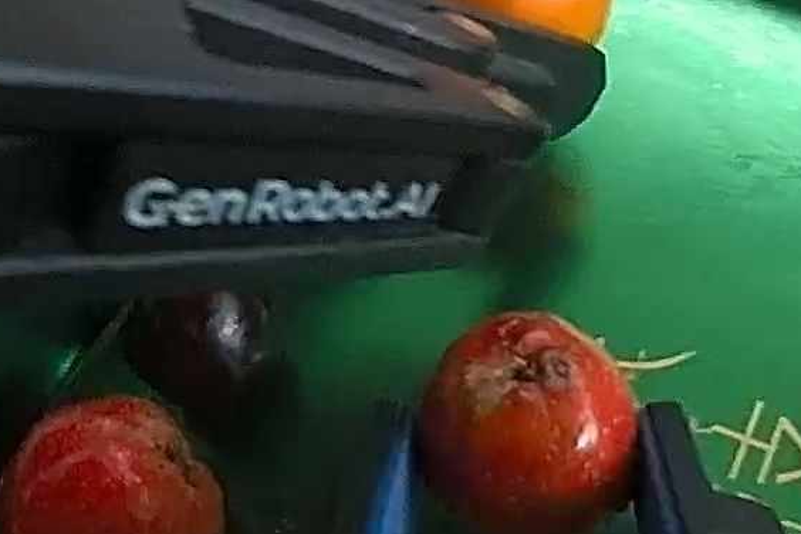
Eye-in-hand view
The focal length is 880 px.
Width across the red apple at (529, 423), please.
3.1 centimetres
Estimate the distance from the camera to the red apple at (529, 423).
10.9 centimetres
